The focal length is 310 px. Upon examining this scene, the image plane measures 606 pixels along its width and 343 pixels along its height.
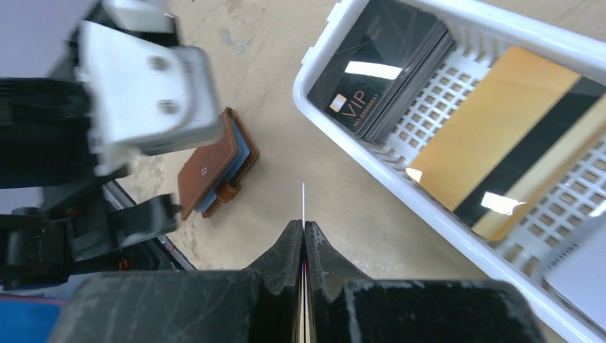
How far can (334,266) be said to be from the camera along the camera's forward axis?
0.087 metres

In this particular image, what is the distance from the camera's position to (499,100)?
0.158m

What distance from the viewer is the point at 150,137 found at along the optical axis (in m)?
0.126

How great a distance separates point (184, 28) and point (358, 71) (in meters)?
0.331

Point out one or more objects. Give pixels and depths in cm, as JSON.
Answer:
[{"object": "holder", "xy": [215, 168], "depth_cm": 30.0}, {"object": "white-grey card", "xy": [579, 279], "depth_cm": 13.2}, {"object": "orange-yellow card", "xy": [494, 136], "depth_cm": 15.8}, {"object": "white slotted tray", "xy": [429, 207], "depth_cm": 16.5}]

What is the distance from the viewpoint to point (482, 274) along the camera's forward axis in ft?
0.599

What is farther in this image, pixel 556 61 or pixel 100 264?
pixel 100 264

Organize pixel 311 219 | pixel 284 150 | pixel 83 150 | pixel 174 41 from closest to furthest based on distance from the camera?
pixel 174 41 < pixel 83 150 < pixel 311 219 < pixel 284 150

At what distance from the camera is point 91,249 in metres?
0.198

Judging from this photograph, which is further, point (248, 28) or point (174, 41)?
point (248, 28)

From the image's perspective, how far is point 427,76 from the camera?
0.205 m

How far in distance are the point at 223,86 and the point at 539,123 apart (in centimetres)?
30.8

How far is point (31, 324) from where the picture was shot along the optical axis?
508 mm

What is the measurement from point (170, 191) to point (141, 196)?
8.1cm

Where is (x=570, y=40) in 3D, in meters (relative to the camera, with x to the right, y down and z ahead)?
(0.117, -0.061, 0.137)

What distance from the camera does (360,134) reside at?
8.07 inches

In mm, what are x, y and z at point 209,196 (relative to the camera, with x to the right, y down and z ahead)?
(-104, 22, 325)

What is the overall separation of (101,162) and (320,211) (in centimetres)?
15.8
